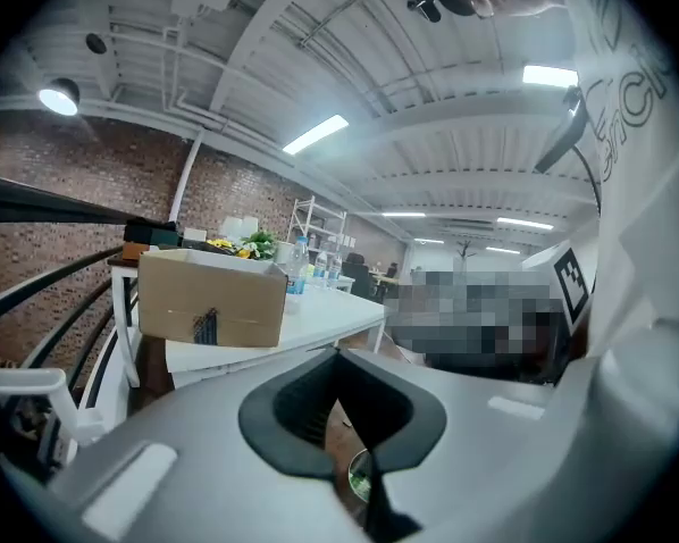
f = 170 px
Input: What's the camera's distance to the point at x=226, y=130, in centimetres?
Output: 176.1 cm
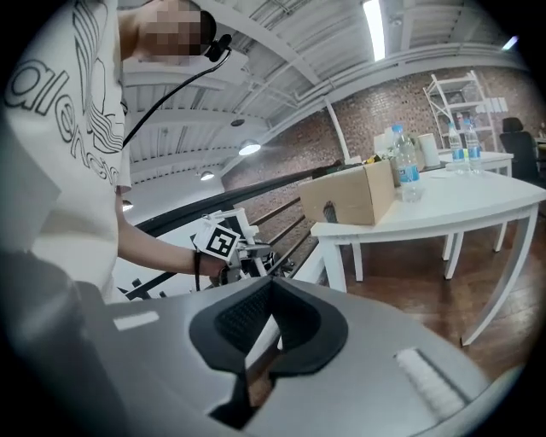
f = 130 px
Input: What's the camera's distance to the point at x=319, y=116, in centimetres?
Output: 234.6 cm
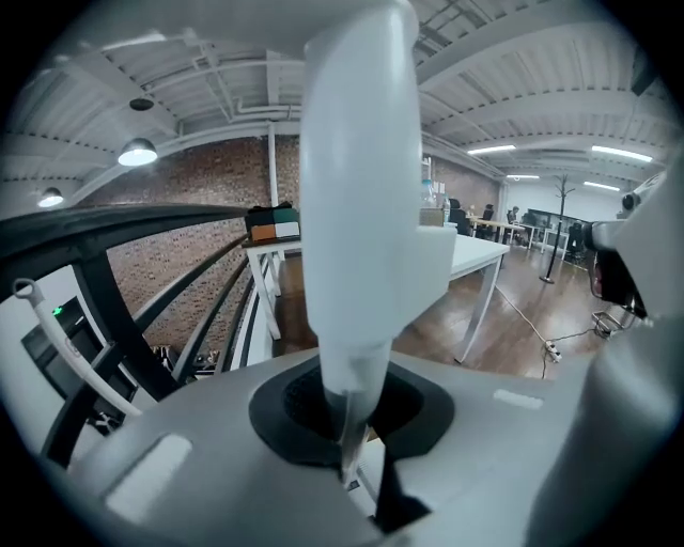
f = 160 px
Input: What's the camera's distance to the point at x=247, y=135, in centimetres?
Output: 188.9 cm
